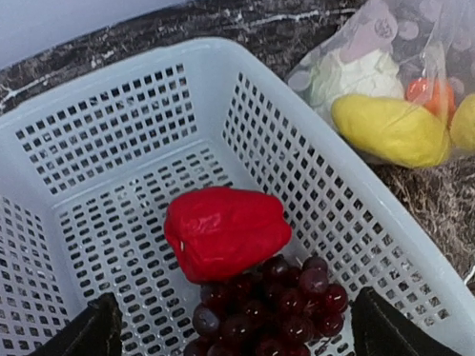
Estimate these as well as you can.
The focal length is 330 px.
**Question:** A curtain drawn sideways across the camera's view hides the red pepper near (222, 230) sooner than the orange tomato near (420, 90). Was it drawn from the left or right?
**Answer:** Left.

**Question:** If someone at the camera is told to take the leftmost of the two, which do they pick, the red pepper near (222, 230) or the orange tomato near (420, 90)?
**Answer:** The red pepper.

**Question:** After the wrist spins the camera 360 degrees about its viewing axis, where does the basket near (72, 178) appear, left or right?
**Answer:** Left.

